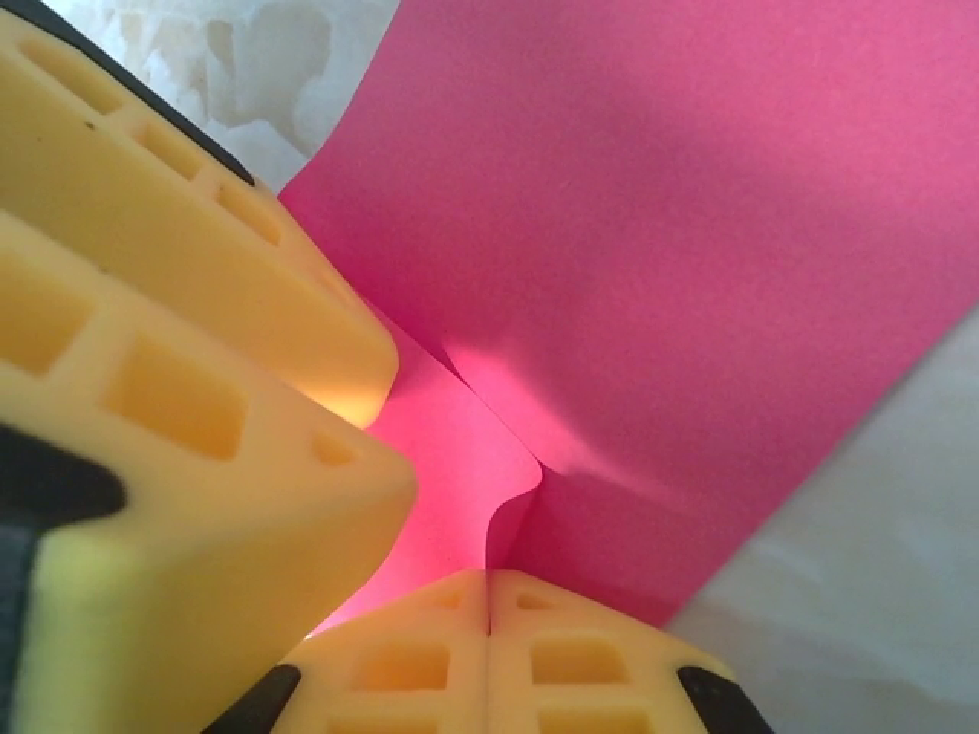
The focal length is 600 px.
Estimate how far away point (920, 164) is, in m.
0.065
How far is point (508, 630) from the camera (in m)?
0.071
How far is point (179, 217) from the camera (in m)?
0.061
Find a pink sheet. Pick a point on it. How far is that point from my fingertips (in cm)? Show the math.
Where the fingertips would meet: pixel (494, 600), depth ≈ 9.3 cm
Pink sheet: pixel (678, 225), depth ≈ 8.0 cm
Ahead = object depth - fingertip depth = 8.0 - 9.3 = -1.3 cm
Right of the fingertips ≈ 2.4 cm
Down from the fingertips ≈ -5.5 cm
Total distance = √(ahead² + right² + down²) = √((-1.3)² + 2.4² + (-5.5)²) = 6.1 cm
